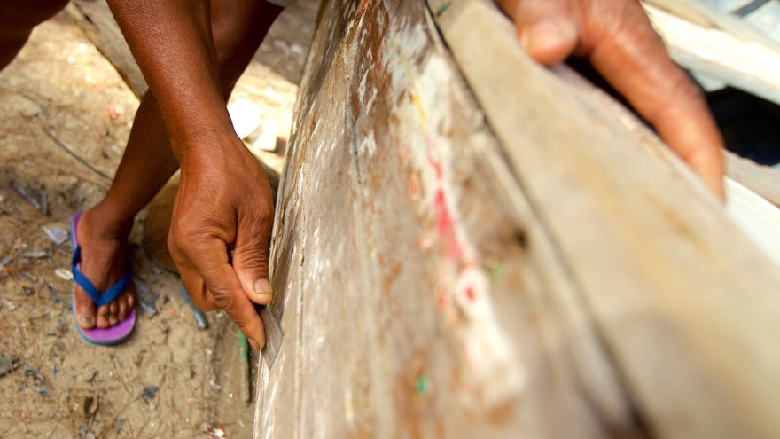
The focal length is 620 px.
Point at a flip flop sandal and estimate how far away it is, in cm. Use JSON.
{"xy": [99, 299], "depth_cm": 87.6}
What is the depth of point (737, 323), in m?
0.262
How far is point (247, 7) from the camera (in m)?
0.801
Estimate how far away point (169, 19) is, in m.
0.598
